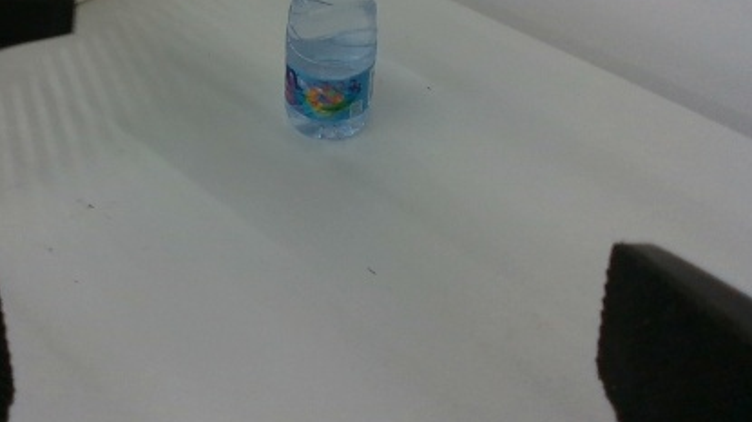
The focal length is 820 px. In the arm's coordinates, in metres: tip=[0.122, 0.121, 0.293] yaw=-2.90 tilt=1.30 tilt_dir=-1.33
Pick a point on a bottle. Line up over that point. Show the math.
Bottle: at (328, 37)
Spot straight below the gripper: below the picture
Gap right in the picture ≈ 0.031 m
Gap up in the picture ≈ 0.406 m
Picture right, in the arm's axes = (cos(yaw), sin(yaw)) = (cos(-2.90), sin(-2.90)) = (-0.971, -0.239)
Picture up, in the arm's axes = (-sin(yaw), cos(yaw)) = (0.239, -0.971)
Move = gap right × picture right + gap up × picture up = 0.031 × (-0.971, -0.239) + 0.406 × (0.239, -0.971) = (0.067, -0.402) m
Target = tip + move = (0.122, 0.121) + (0.067, -0.402) = (0.189, -0.281) m
Distance to move = √(0.067² + (-0.402)²) = 0.408 m
Lined up to begin with (within 0.02 m)? 0.408 ≥ 0.02, so no
